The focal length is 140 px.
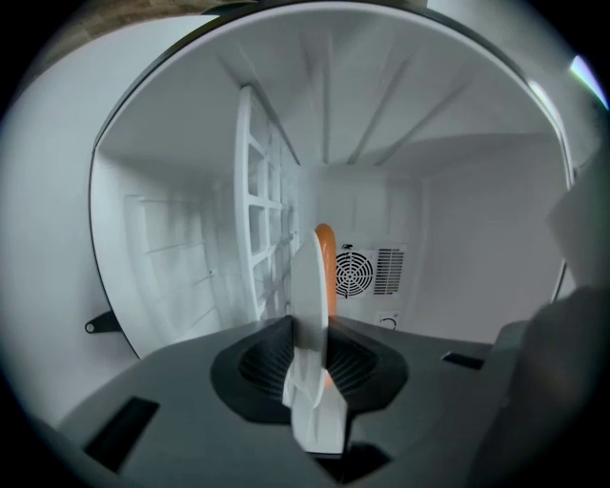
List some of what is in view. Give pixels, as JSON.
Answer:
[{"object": "plate", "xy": [308, 285]}]

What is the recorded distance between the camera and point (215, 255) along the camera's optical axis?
0.791 feet

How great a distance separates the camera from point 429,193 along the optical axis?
190mm

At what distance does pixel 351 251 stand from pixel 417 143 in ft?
0.580

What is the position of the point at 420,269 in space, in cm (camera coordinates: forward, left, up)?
(22.1, -21.3, -4.8)

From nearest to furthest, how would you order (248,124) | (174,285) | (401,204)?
1. (248,124)
2. (174,285)
3. (401,204)

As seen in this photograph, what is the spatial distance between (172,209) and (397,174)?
34.8 centimetres

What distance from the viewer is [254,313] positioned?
0.307 feet

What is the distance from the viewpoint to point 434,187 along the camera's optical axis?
18.0 cm

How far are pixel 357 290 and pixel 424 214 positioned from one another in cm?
17.9

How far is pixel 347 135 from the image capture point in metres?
0.118

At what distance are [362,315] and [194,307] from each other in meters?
0.301

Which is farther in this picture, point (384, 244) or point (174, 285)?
point (384, 244)

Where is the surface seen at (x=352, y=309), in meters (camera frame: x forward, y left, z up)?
(0.257, -0.091, -0.129)

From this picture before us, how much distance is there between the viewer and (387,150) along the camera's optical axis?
135 mm

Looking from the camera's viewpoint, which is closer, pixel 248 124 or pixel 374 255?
pixel 248 124

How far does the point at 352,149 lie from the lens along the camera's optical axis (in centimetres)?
14.5

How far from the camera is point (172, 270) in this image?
157 mm
